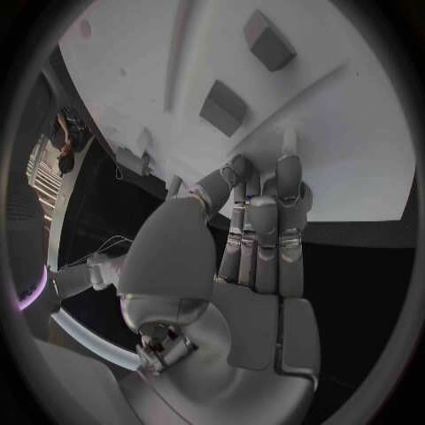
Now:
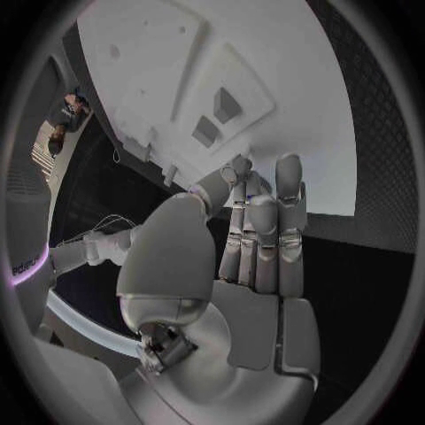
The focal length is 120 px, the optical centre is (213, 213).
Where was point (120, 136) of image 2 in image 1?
[114, 148]
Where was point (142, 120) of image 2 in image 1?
[132, 120]
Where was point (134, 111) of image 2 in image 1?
[120, 109]
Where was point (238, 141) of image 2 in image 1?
[273, 123]
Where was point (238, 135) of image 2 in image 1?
[274, 113]
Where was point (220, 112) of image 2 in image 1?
[263, 45]
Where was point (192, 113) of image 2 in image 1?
[198, 84]
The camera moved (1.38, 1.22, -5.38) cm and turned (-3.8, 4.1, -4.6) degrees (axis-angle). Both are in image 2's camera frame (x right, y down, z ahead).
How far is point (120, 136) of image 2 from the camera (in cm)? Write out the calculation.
In image 1: (114, 148)
Lens distortion: too large to triangulate
Depth ≈ 24.3 cm
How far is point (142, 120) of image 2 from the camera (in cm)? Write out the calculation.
In image 1: (132, 120)
Lens distortion: too large to triangulate
Depth ≈ 15.3 cm
